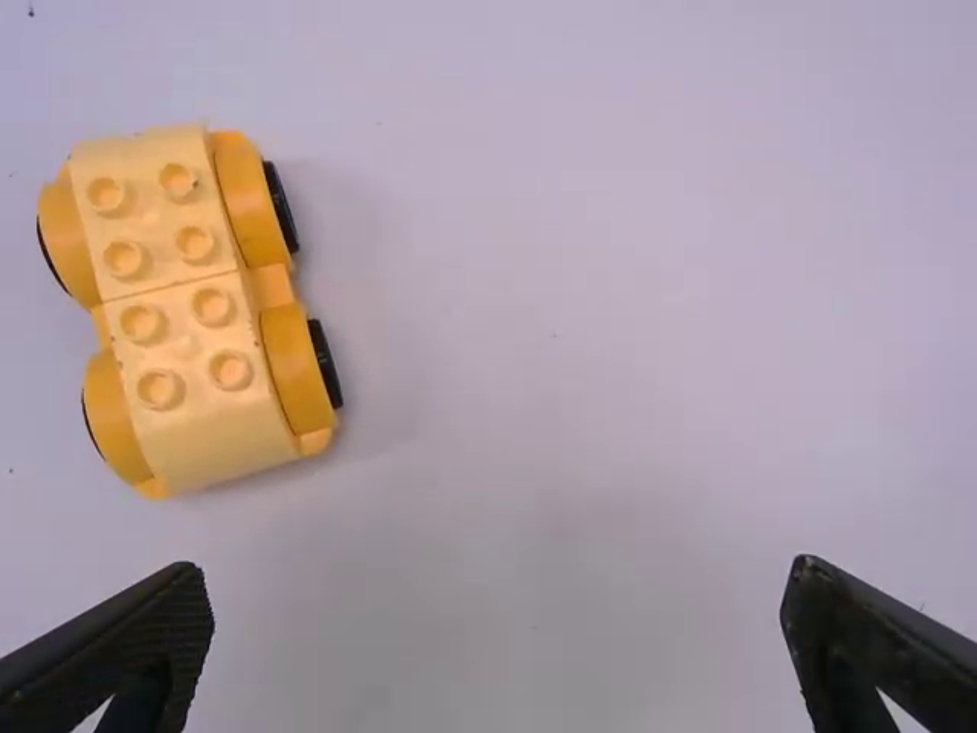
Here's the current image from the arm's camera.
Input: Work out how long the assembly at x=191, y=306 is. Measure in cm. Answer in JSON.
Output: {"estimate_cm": 8.8}
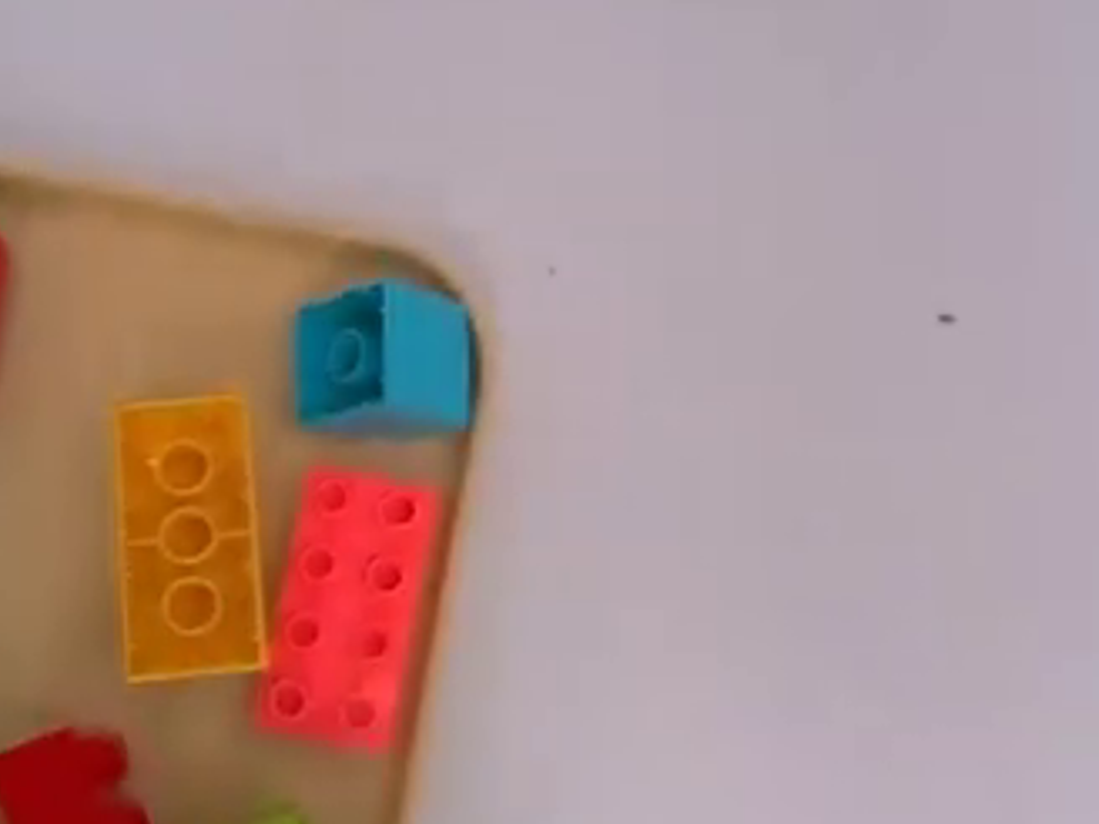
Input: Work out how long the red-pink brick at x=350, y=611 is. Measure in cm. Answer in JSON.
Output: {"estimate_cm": 6.5}
